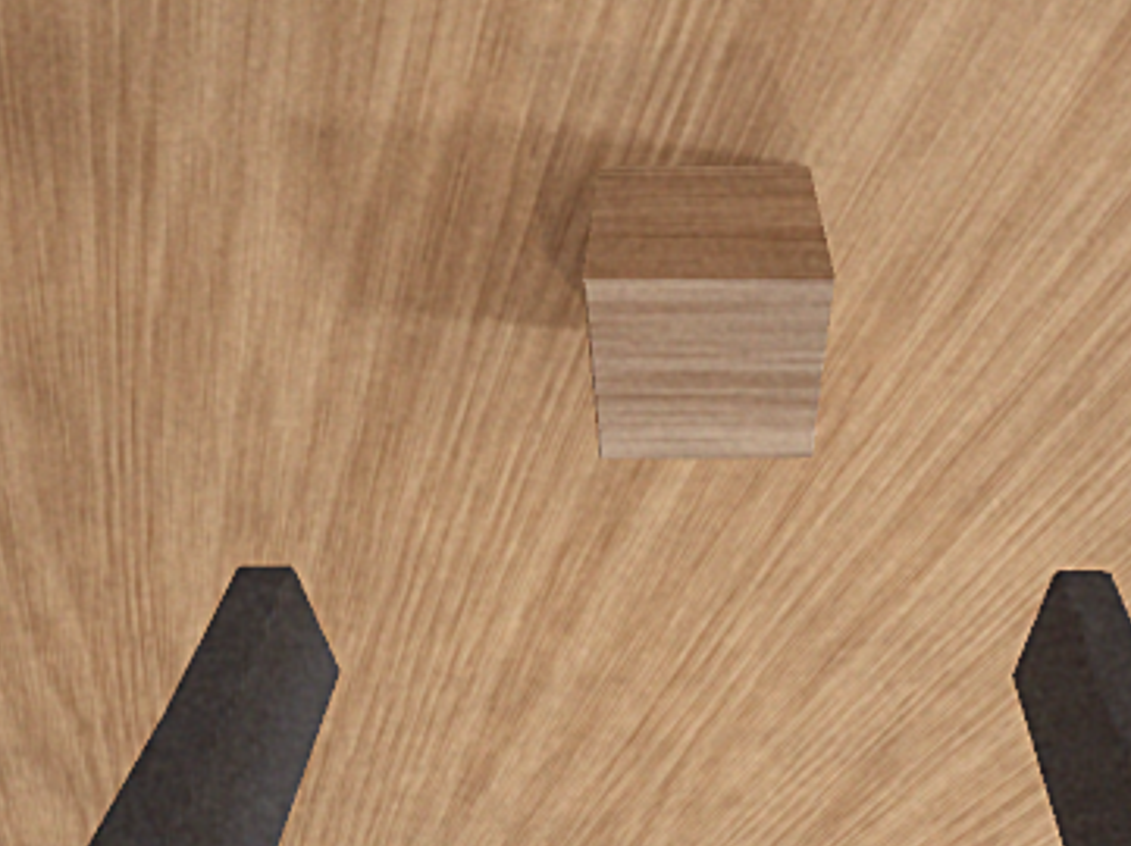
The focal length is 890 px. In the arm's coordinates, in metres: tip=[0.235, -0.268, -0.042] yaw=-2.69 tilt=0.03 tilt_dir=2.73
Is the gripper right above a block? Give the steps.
Block: pixel (706, 311)
Spot straight below the gripper: (677, 335)
Gap right in the image: about 0.006 m
Gap up in the image: about 0.005 m
Image right, in the arm's axes = (cos(yaw), sin(yaw)) = (cos(-2.69), sin(-2.69)) = (-0.900, -0.436)
Image up, in the arm's axes = (-sin(yaw), cos(yaw)) = (0.436, -0.900)
Move = gap right * image right + gap up * image up = 0.006 * (-0.900, -0.436) + 0.005 * (0.436, -0.900) = (-0.003, -0.007) m
Goal = tip + move = (0.235, -0.268) + (-0.003, -0.007) = (0.232, -0.275) m
Distance to move = sqrt((-0.003)^2 + (-0.007)^2) = 0.008 m
Lined up (within 0.02 m)? 0.008 < 0.02, so yes
